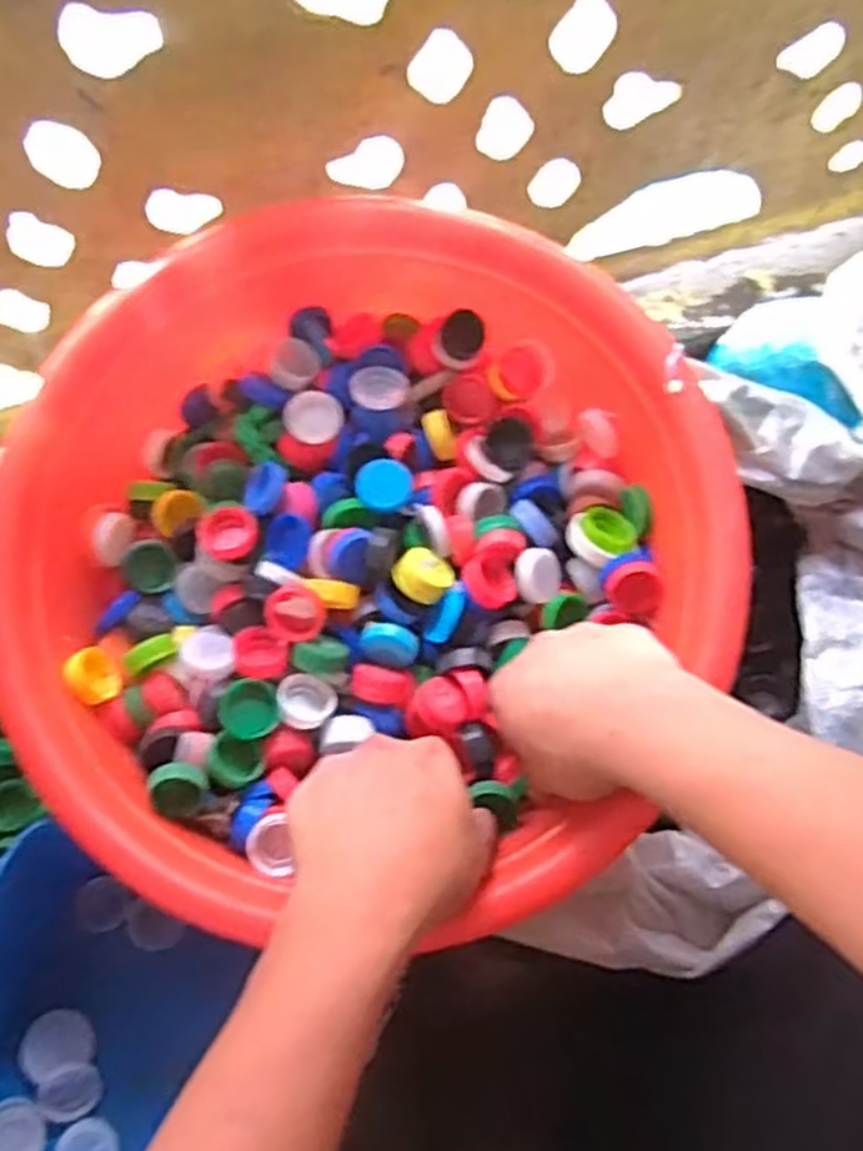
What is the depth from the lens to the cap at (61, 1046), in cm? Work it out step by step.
Edges: (17, 1058), (93, 1028)
Actual size across the line of sight ≈ 4.7 cm
Size in pixels = √((93 - 17)² + (1058 - 1028)²) = 82 px
Focal length ≈ 920 px
Depth = focal length × actual size / size in pixels = 920 × 4.7 / 82 = 52.7 cm
